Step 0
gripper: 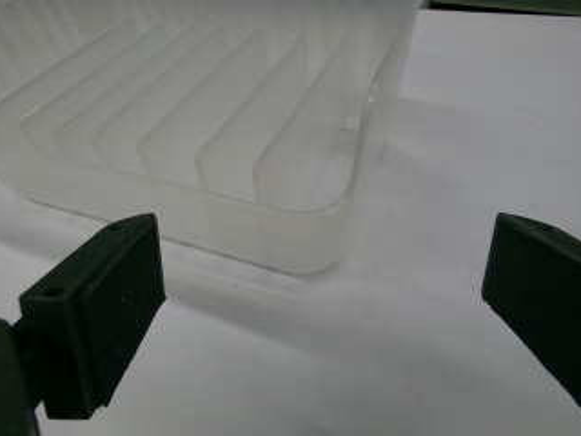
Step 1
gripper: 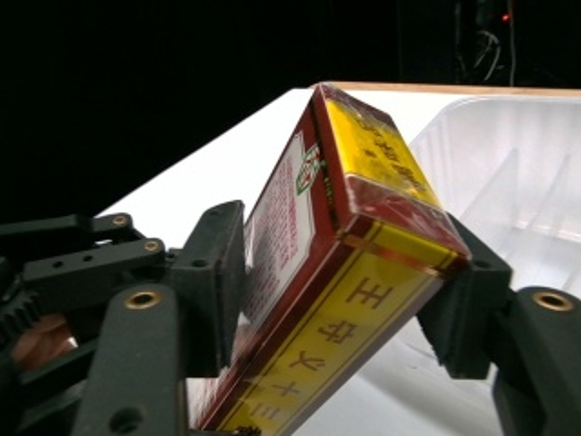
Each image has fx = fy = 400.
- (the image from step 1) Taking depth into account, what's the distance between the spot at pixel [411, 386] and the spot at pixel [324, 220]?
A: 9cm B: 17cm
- B
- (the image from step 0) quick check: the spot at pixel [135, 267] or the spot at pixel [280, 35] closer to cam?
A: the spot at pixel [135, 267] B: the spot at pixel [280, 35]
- A
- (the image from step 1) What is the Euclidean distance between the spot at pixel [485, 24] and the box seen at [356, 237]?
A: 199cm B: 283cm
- A
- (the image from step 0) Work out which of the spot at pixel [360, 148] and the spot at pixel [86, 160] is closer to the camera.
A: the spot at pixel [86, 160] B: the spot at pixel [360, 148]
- B
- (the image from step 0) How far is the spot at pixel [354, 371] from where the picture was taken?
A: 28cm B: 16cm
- B
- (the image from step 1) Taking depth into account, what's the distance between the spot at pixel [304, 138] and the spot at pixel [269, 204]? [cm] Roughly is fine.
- 3cm
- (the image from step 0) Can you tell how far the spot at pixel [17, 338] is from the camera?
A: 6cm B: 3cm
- A
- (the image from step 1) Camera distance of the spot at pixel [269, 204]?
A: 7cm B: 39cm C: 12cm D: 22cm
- C
